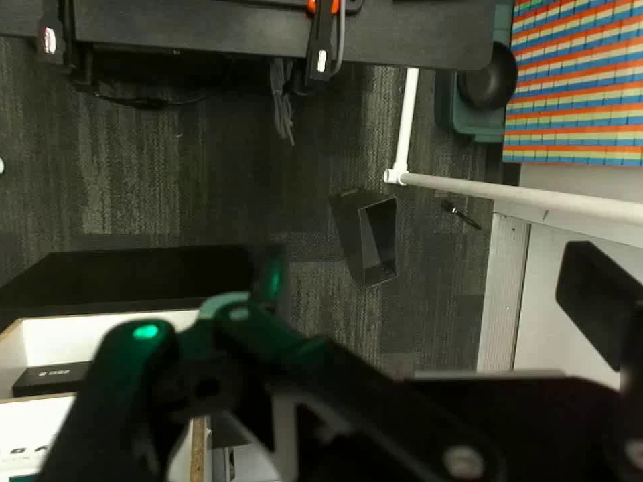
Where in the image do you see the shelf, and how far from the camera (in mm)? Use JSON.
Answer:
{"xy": [63, 341], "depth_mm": 882}

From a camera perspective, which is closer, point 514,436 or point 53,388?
point 514,436

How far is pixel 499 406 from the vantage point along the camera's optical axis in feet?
0.285

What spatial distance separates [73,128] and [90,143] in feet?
0.171

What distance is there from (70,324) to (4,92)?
0.679 meters

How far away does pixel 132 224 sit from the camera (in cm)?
131.5

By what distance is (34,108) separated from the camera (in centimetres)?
123.1

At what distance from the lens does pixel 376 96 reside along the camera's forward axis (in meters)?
1.385

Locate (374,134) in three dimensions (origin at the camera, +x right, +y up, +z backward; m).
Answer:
(0.151, 0.304, -1.402)

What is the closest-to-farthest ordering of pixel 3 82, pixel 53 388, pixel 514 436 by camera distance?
pixel 514 436
pixel 53 388
pixel 3 82

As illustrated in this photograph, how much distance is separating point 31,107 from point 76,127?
0.105 metres

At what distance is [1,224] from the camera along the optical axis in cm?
125.8

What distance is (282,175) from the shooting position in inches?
53.85

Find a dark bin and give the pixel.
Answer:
[372, 237]

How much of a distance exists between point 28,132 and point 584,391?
140.8 centimetres

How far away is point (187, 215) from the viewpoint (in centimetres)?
133.7

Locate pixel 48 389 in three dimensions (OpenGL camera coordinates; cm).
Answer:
(-42.7, -23.3, -79.5)

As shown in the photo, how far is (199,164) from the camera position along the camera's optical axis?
1321 mm
